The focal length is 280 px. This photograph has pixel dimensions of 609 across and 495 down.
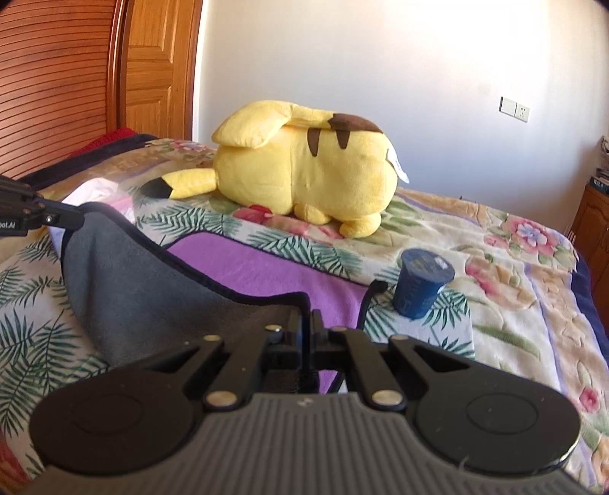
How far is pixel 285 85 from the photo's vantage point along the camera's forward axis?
141.9cm

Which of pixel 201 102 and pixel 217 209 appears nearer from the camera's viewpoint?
pixel 217 209

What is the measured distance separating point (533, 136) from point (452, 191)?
57.9 cm

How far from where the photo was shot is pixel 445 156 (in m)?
1.277

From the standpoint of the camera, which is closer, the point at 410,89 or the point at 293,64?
the point at 410,89

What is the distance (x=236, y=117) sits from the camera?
0.496m

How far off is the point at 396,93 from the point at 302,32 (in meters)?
0.632

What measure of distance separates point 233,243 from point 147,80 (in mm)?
1477

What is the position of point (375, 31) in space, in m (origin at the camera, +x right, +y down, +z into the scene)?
(0.359, -1.125, 1.096)

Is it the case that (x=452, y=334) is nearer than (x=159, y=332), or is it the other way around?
(x=159, y=332)

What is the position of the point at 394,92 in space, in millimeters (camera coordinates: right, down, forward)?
(453, -802, 1231)

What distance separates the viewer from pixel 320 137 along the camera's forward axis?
505 mm

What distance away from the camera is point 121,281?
180 mm

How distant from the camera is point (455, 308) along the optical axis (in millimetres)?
341

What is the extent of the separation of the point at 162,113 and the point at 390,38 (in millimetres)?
1380

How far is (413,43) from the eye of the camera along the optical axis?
1.060 meters

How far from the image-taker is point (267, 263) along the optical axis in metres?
0.371
